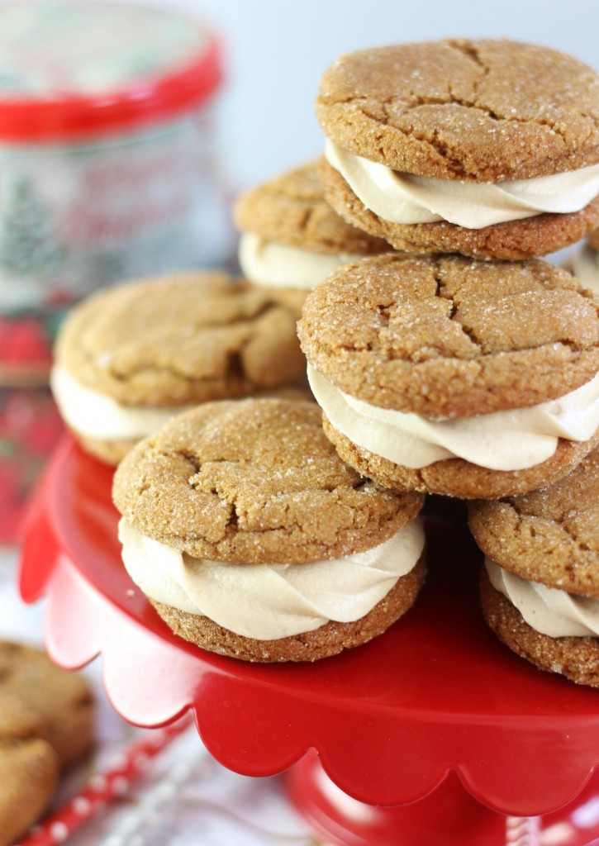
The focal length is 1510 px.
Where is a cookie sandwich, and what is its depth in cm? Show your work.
Pixel: (266, 534)
Endpoints: (118, 468), (413, 600)
Apparent size = √((413 - 118)² + (600 - 468)²) = 323 px
Physical size ≈ 7.2 cm
Depth = focal length × physical size / apparent size = 1510 × 7.2 / 323 = 33.7 cm
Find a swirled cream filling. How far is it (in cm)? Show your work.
Pixel: (271, 584)
Endpoints: (136, 584), (415, 563)
Apparent size = √((415 - 136)² + (584 - 563)²) = 280 px
Physical size ≈ 6.2 cm
Depth = focal length × physical size / apparent size = 1510 × 6.2 / 280 = 33.4 cm
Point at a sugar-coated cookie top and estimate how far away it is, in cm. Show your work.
Pixel: (255, 488)
Endpoints: (118, 468), (418, 508)
Apparent size = √((418 - 118)² + (508 - 468)²) = 303 px
Physical size ≈ 6.7 cm
Depth = focal length × physical size / apparent size = 1510 × 6.7 / 303 = 33.4 cm
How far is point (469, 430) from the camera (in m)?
0.319
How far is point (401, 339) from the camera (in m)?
0.319
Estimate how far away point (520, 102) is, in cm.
33.6
